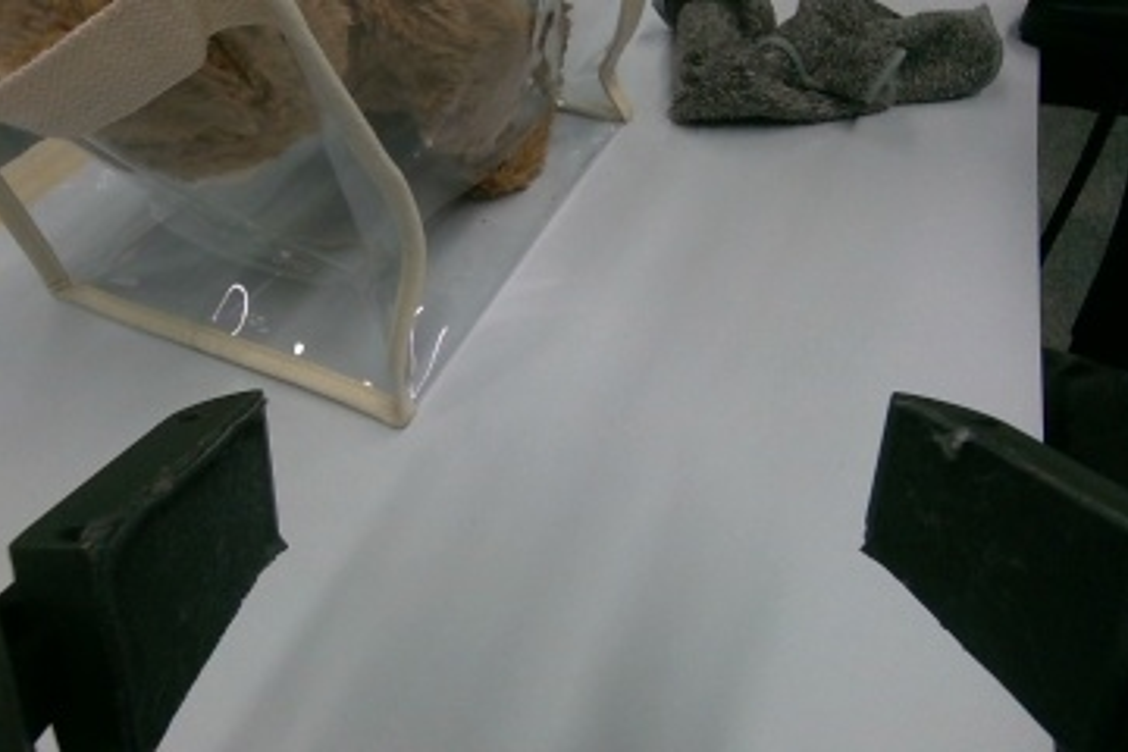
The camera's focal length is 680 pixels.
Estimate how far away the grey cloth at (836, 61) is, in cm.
38.7
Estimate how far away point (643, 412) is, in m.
0.273
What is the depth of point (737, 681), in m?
0.207
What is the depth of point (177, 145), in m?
0.213
